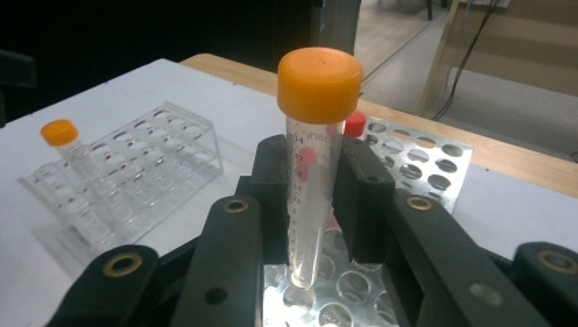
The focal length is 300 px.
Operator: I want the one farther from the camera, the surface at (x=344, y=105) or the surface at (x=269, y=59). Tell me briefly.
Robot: It's the surface at (x=269, y=59).
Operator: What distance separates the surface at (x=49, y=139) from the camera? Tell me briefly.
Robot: Around 8.5 inches.
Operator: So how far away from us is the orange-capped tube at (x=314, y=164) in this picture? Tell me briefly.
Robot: That's 3.1 inches.
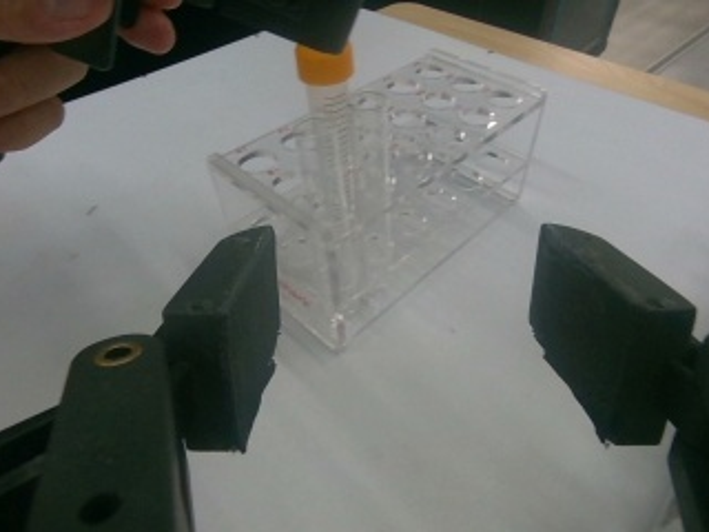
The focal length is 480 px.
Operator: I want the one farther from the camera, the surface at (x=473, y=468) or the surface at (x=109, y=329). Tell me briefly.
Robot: It's the surface at (x=109, y=329).
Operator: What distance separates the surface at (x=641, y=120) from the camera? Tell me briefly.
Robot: Around 14.0 inches.
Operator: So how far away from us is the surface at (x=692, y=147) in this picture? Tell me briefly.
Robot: That's 13.0 inches.
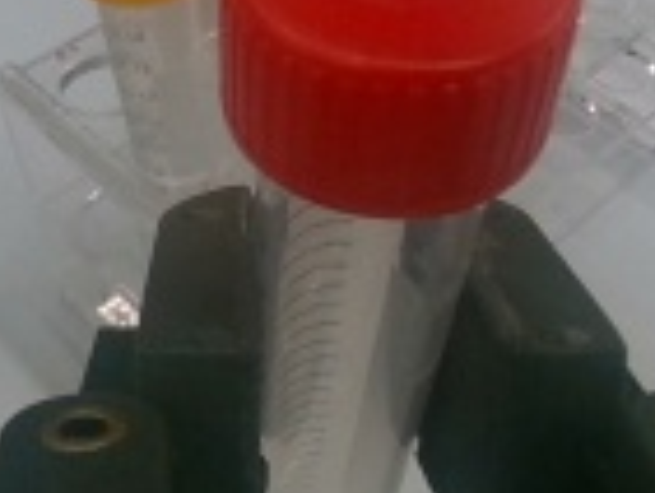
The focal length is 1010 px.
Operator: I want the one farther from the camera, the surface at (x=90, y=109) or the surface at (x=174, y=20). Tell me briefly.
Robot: It's the surface at (x=90, y=109).
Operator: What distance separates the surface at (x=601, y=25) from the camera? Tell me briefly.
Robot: Around 8.5 inches.
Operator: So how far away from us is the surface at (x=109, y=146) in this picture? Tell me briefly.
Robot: That's 7.3 inches.
